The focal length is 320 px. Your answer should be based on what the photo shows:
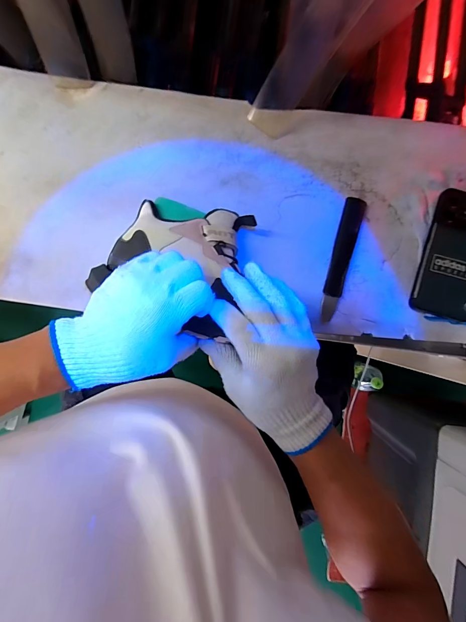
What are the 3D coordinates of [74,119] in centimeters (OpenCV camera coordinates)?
(-20.5, -24.7, 41.2)

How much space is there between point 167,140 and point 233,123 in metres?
0.089

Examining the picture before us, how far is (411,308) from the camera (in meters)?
0.429

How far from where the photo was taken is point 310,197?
0.427m

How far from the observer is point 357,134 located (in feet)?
1.402

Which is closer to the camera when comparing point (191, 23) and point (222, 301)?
point (222, 301)

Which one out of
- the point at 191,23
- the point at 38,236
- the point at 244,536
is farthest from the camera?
the point at 191,23

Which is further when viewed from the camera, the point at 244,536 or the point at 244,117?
the point at 244,117

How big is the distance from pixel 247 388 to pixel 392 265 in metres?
0.274

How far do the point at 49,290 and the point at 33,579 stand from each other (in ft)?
1.092

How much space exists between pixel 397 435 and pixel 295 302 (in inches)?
30.07

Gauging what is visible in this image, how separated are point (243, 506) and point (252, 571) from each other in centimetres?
4.8

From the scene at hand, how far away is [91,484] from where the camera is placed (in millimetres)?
210

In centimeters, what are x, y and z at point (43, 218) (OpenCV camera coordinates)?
(-24.4, -12.0, 41.1)

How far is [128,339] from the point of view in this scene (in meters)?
0.273

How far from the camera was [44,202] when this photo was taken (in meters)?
0.411

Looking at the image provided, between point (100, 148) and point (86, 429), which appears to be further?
point (100, 148)

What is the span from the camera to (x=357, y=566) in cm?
33.8

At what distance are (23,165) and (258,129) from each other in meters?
0.309

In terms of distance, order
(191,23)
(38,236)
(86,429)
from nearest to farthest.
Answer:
(86,429) < (38,236) < (191,23)

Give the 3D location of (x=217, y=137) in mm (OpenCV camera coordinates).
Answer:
(-21, -226, 416)

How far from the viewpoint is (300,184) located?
0.426 meters

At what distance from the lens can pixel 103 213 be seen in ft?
1.370
